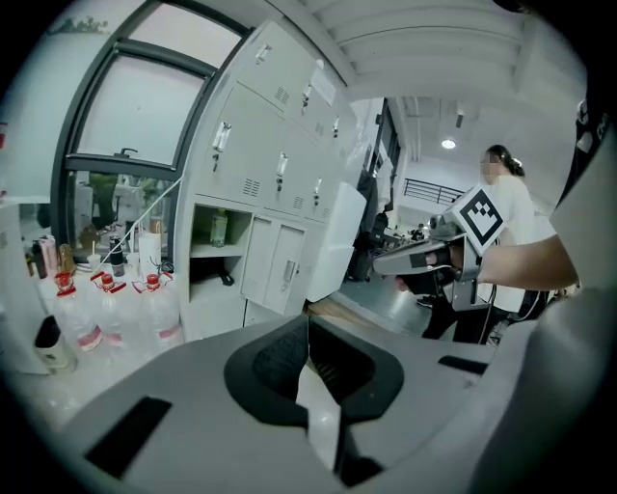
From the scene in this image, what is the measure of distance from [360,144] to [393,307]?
1.84 meters

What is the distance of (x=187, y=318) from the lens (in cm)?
53.0

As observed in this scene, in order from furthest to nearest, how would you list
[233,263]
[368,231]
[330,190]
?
[368,231] → [330,190] → [233,263]

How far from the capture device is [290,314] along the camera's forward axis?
3.901 feet

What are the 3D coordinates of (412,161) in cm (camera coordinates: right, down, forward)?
(505.6, -402.1, 566.6)

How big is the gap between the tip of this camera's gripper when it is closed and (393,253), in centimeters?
14.5

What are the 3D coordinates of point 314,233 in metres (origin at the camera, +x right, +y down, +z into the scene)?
(0.048, -0.074, 1.058)

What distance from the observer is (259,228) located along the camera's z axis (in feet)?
2.17

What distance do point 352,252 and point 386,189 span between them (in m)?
0.93

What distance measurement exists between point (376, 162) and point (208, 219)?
3964 mm

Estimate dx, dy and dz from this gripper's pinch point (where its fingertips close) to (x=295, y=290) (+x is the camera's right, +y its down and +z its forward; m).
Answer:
(-0.108, 0.315, 1.004)

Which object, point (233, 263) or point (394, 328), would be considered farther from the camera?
point (394, 328)

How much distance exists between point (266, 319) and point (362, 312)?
3.257ft

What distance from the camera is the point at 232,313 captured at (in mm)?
726

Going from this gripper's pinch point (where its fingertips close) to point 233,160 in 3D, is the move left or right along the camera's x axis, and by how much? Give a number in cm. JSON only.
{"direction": "left", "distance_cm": 29.8}

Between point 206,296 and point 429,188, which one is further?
point 429,188

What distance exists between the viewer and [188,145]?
0.79 meters

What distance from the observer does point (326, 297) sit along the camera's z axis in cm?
162.0

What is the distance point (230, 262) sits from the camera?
2.694 ft

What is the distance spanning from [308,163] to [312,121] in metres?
0.25

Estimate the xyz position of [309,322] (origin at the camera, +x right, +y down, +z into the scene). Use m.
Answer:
(0.001, 0.058, 0.100)

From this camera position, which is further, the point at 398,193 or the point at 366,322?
the point at 398,193

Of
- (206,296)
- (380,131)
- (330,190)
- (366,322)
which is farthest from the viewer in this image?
(380,131)

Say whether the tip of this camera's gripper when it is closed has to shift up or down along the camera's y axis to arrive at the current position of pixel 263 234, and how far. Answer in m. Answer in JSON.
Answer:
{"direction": "up", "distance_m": 0.096}

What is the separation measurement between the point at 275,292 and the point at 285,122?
0.83 m

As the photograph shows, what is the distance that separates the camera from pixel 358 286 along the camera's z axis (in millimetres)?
1920

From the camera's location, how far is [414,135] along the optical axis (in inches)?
163.73
